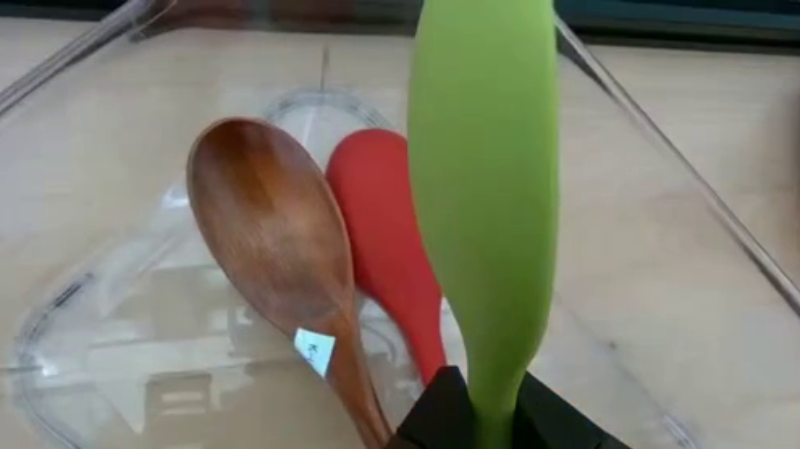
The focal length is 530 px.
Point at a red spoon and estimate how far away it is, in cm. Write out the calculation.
Pixel: (366, 172)
Endpoints: (359, 131), (412, 357)
Apparent span = √((412 - 359)² + (357 - 131)²) = 232 px
Actual span ≈ 7.9 cm
Depth = focal length × actual span / apparent span = 530 × 7.9 / 232 = 18.0 cm
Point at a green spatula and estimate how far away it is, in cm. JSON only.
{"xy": [482, 91], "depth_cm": 7.1}
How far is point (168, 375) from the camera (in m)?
0.161
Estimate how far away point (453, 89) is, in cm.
7.3
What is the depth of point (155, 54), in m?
0.167
